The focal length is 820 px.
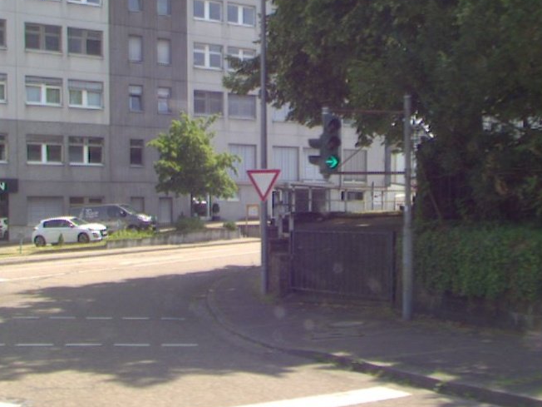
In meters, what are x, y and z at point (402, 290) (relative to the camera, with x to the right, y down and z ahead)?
(2.34, 1.49, 14.49)

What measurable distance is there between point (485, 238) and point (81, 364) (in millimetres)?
6058

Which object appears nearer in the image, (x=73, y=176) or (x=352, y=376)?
(x=352, y=376)

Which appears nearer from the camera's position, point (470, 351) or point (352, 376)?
point (352, 376)

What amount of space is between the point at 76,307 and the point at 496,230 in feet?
31.3

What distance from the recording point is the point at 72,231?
42.4 m

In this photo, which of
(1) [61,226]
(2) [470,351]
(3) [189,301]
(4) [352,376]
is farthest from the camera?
(1) [61,226]

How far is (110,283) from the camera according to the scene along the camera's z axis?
24110mm

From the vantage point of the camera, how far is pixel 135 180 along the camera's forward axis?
52.4 meters

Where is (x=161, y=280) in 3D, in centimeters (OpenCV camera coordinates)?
(-336, 227, 2486)

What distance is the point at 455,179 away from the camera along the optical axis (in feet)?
48.7

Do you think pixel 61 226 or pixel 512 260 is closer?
pixel 512 260

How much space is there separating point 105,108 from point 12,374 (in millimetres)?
43416

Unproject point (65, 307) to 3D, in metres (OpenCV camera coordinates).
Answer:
(-4.51, 2.20, 17.73)

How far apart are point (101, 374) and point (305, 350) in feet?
9.01

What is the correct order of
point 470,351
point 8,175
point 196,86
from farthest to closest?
point 196,86 → point 8,175 → point 470,351

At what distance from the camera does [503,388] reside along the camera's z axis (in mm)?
7639

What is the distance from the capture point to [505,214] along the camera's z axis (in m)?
14.4

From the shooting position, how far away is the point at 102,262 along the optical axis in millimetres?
33302

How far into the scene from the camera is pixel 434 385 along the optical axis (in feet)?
26.8

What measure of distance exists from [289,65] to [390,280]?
6.09m

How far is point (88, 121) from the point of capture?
50796mm

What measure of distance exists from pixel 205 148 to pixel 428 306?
33845 mm
